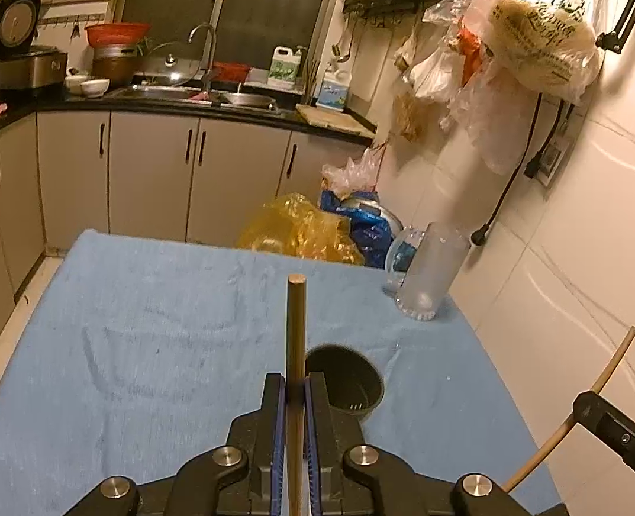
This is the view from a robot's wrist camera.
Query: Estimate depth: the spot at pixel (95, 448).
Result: About 26.7 centimeters
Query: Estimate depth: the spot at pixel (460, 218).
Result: About 90.1 centimeters
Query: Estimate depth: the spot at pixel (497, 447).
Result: About 40.6 centimeters
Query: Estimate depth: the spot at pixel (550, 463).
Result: About 48.2 centimeters
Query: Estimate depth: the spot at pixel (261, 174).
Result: About 148.4 centimeters
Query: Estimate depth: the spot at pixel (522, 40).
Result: About 47.1 centimeters
